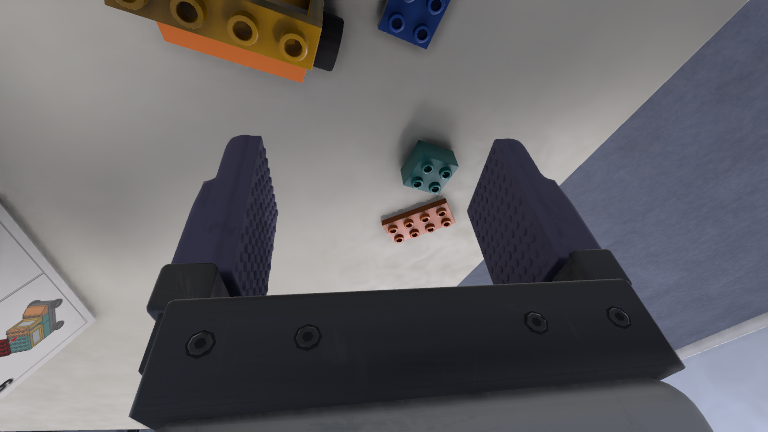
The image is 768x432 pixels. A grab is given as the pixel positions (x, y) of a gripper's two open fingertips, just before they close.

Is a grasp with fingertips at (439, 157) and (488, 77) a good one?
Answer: No

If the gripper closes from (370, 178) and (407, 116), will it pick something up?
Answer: No

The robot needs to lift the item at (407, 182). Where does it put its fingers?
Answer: [[396, 154], [456, 173]]

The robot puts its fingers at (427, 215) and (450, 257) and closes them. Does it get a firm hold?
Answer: No

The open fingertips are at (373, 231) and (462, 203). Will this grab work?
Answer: Yes

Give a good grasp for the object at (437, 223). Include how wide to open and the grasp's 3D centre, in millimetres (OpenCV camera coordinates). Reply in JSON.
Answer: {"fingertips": [[408, 203], [426, 236]], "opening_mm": 54, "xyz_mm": [33, 5, 329]}

